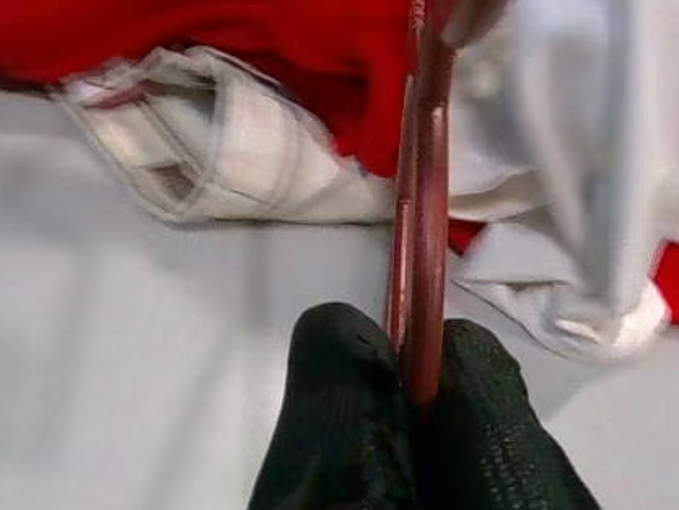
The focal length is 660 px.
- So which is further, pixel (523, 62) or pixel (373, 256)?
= pixel (373, 256)
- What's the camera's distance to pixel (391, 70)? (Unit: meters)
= 0.232
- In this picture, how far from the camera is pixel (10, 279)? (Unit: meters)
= 0.200
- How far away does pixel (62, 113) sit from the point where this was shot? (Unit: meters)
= 0.257
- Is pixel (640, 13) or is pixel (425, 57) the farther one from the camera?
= pixel (640, 13)
